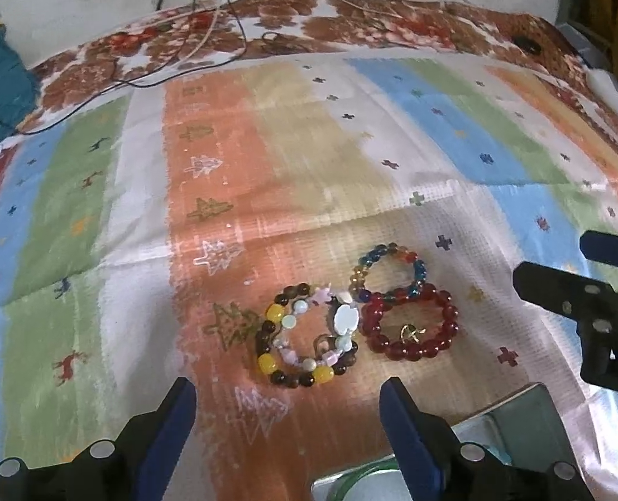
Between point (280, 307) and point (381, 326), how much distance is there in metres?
0.07

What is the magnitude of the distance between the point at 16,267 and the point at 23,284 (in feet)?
0.12

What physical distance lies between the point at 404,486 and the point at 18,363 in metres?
0.32

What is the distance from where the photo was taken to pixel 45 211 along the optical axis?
319mm

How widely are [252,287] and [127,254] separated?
0.12 meters

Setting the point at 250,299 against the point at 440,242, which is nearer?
the point at 250,299

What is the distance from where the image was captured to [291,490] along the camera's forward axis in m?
0.17

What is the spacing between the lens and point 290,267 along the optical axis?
0.27 meters

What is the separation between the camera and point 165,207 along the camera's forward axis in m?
0.31

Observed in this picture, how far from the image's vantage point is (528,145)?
42.0 cm

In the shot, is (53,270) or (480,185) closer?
(53,270)

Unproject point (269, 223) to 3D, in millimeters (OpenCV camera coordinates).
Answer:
(-34, -24, 300)

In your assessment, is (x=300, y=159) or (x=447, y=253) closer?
(x=447, y=253)

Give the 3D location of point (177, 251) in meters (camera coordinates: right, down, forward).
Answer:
(-0.111, -0.001, 0.277)

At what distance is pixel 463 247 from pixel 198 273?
0.753ft

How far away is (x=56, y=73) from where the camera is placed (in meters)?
0.57

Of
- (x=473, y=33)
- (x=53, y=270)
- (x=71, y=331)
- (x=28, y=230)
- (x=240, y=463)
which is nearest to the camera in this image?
(x=240, y=463)

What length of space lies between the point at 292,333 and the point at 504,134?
0.43 meters

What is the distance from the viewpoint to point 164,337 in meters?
0.23

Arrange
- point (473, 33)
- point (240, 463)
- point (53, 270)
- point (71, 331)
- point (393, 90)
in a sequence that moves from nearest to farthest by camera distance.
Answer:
point (240, 463) < point (71, 331) < point (53, 270) < point (393, 90) < point (473, 33)

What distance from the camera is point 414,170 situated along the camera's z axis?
351 millimetres

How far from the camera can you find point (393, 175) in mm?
342

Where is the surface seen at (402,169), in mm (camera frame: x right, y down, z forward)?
(99, -88, 350)
